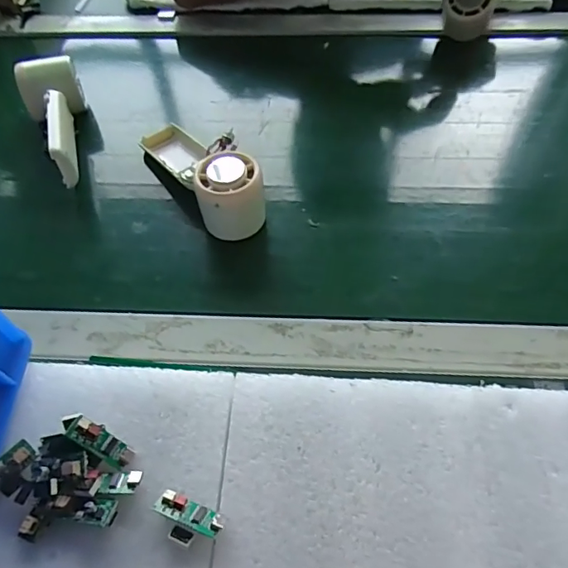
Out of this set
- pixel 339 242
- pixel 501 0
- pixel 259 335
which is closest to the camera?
pixel 259 335

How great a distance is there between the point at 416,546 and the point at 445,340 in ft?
0.486

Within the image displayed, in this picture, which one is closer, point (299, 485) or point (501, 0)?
point (299, 485)

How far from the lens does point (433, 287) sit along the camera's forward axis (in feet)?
1.287

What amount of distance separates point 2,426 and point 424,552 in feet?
0.840

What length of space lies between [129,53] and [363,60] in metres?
0.454

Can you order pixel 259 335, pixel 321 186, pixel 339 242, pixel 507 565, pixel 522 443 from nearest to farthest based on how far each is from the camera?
pixel 507 565, pixel 522 443, pixel 259 335, pixel 339 242, pixel 321 186

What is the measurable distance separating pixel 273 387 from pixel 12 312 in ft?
0.703

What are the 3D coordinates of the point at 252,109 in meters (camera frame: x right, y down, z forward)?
(-0.067, -0.364, 1.029)

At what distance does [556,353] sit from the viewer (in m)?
0.352

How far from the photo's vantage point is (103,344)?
0.365m

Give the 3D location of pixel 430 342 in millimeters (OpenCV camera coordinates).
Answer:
(107, 43, 359)

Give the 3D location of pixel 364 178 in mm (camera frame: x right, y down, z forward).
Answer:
(186, -243, 1133)

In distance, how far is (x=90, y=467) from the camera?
0.276 meters

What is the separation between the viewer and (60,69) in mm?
487

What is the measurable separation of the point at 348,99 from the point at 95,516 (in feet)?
3.234

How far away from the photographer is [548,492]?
0.272 metres

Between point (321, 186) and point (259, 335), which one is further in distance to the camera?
point (321, 186)

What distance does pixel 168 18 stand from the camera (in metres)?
0.638

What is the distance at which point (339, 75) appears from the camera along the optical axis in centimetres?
105.4

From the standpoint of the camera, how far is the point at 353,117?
107.5cm

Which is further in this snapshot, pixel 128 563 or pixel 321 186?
pixel 321 186

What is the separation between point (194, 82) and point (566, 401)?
34.15 inches
